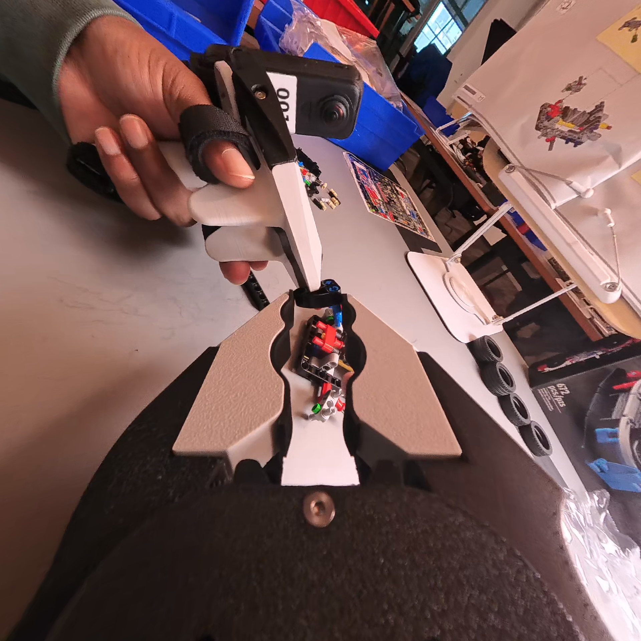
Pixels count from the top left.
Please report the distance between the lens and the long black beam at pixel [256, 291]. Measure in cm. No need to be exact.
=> About 22 centimetres
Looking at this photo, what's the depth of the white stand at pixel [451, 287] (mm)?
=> About 456 millimetres
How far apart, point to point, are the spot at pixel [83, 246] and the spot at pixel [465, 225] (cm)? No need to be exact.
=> About 274 centimetres
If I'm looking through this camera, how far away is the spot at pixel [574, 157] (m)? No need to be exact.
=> About 0.32 metres
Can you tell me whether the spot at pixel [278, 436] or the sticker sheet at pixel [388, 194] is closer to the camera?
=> The spot at pixel [278, 436]
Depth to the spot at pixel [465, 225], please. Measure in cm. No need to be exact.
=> About 237 centimetres
